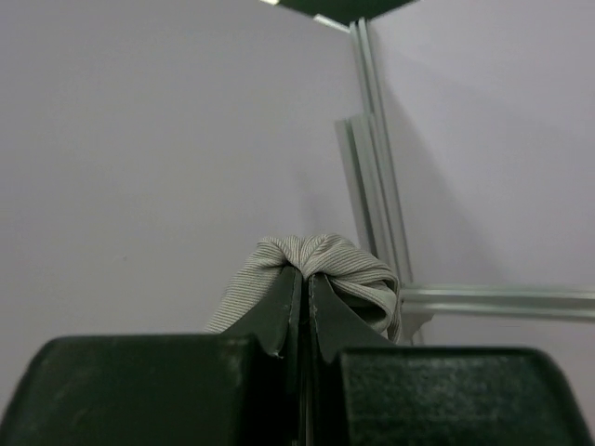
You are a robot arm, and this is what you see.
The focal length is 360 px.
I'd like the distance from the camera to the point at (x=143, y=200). roughly 34.0 centimeters
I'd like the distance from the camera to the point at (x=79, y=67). roughly 30.5 centimeters
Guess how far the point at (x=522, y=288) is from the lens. roughly 40.9 centimeters
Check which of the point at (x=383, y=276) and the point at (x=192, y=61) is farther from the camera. the point at (x=192, y=61)
